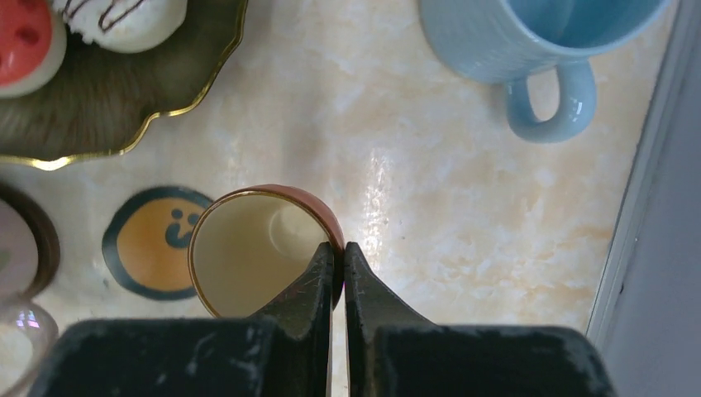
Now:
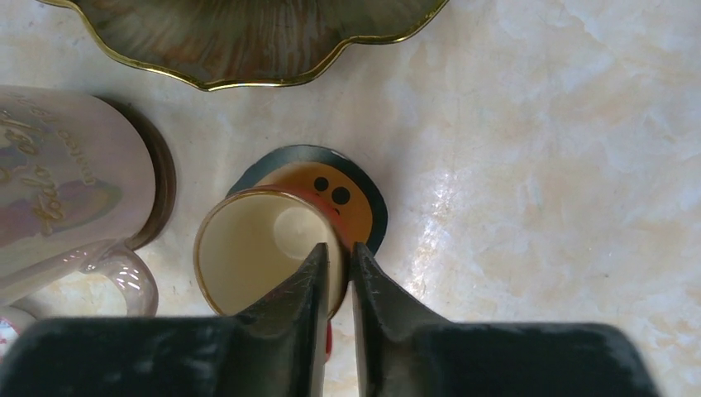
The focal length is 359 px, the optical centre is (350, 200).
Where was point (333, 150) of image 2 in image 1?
[180, 186]
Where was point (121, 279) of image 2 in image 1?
[20, 323]
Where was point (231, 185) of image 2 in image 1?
[105, 229]
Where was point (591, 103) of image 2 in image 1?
[359, 119]
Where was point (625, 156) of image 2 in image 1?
[392, 152]
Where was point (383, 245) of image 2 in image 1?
hidden
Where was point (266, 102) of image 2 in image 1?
[116, 159]
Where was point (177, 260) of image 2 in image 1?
[75, 296]
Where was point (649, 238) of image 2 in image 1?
[424, 205]
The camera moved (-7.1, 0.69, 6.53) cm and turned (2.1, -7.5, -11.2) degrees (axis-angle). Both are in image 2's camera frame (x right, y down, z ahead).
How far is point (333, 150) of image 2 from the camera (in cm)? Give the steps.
Same point in image 1: (180, 186)
Lens distortion: small
Corrected for the turn = (180, 186) rotated by (-2.1, 7.5, 11.2) degrees = (239, 173)
Parallax in x = 239 - 333 = -94 px
Pixels from centre = 239 - 350 = -111 px
Depth = (focal length × move right - pixels from centre × move ahead) / parallax = (359 × (-7.1) - (-111) × 6.53) / (-94) = (-2548.9 - (-724.83)) / (-94) = -1824.07 / (-94) = 19.4 cm
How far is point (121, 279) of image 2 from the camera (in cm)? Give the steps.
Same point in image 1: (20, 323)
Lens distortion: small
Corrected for the turn = (20, 323) rotated by (-2.1, 7.5, 11.2) degrees = (79, 268)
Parallax in x = 79 - 121 = -42 px
Pixels from centre = 79 - 350 = -271 px
Depth = (focal length × move right - pixels from centre × move ahead) / parallax = (359 × (-7.1) - (-271) × 6.53) / (-42) = (-2548.9 - (-1769.63)) / (-42) = -779.27 / (-42) = 18.6 cm
